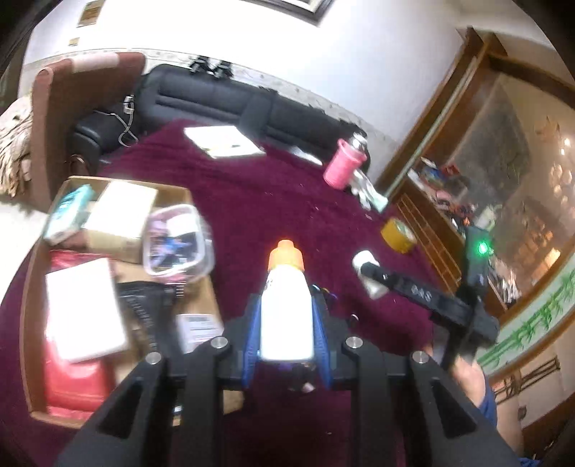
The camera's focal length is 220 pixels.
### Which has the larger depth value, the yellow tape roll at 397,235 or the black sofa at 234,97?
The black sofa sits farther back.

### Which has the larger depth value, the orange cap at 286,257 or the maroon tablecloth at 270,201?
The maroon tablecloth sits farther back.

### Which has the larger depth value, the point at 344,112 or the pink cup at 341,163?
The point at 344,112 sits farther back.

